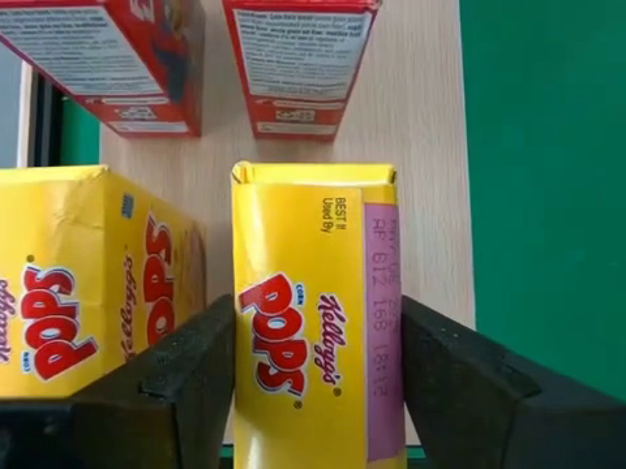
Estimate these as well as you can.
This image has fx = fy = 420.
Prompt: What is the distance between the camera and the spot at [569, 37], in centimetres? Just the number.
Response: 39.0

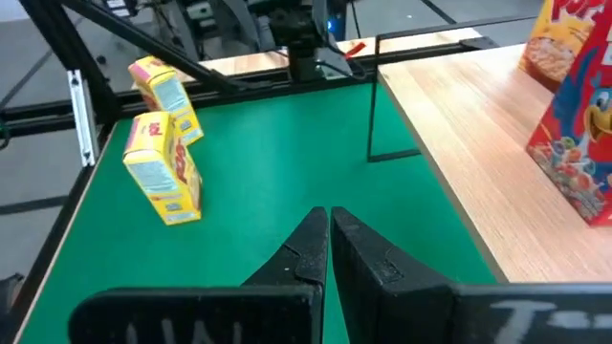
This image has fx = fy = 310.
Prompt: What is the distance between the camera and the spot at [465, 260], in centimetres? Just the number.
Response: 33.3

